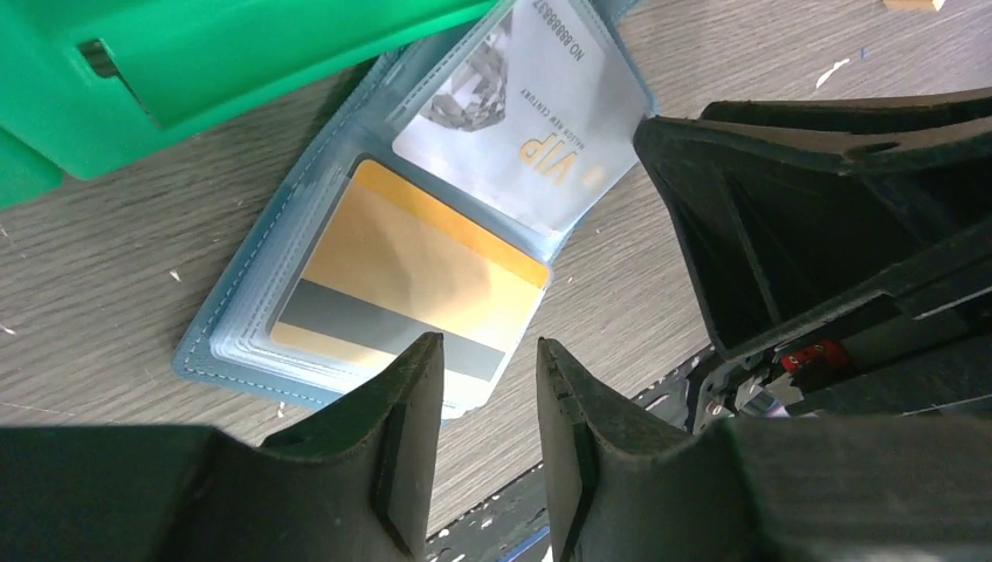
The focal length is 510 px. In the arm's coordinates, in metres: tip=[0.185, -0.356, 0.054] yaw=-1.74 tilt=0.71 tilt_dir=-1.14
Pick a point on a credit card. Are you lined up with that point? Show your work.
Credit card: at (525, 123)
Going straight down, the gripper lands at: (449, 313)
Gap right in the image ≈ 0.022 m
Gap up in the image ≈ 0.060 m
Image right, in the arm's axes = (cos(yaw), sin(yaw)) = (cos(-1.74), sin(-1.74)) = (-0.168, -0.986)
Image up, in the arm's axes = (-sin(yaw), cos(yaw)) = (0.986, -0.168)
Move = gap right × image right + gap up × image up = 0.022 × (-0.168, -0.986) + 0.060 × (0.986, -0.168) = (0.055, -0.032) m
New position = tip + move = (0.185, -0.356) + (0.055, -0.032) = (0.240, -0.388) m
Distance to move = √(0.055² + (-0.032)²) = 0.064 m
Lined up (within 0.02 m)? 0.064 ≥ 0.02, so no
